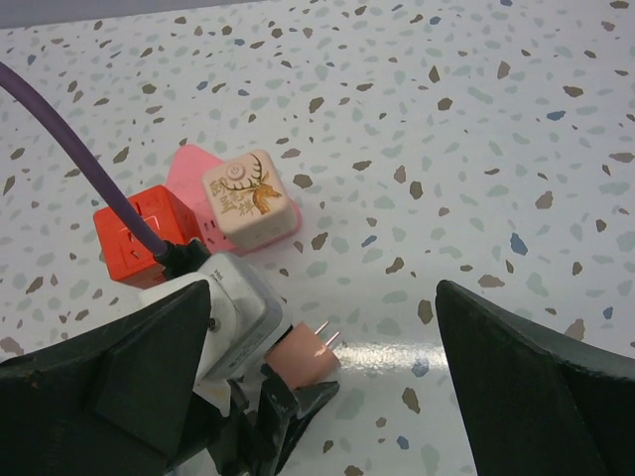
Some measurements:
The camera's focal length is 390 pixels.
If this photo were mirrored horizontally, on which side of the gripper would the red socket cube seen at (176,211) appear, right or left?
right

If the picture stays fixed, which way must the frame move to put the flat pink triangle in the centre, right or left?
left

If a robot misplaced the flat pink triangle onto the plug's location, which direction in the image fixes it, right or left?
left

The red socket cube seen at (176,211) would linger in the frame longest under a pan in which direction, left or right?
left

